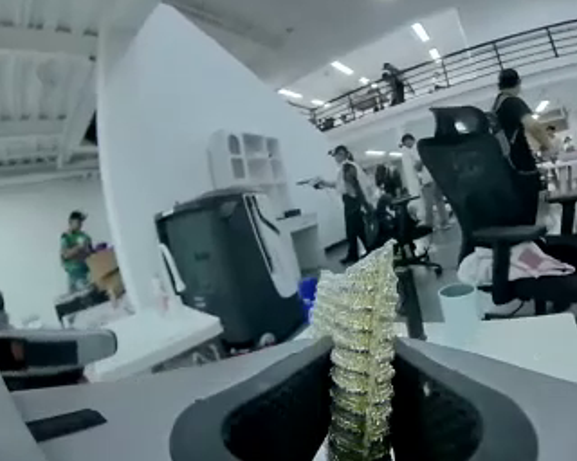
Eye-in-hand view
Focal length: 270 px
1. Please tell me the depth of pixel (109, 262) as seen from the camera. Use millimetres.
2379 mm
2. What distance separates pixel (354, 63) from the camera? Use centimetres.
562 cm
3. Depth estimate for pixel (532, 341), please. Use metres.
0.37 m
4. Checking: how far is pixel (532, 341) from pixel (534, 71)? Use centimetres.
565 cm
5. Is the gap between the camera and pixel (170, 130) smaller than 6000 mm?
Yep
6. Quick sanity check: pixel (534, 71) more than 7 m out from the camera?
Nope
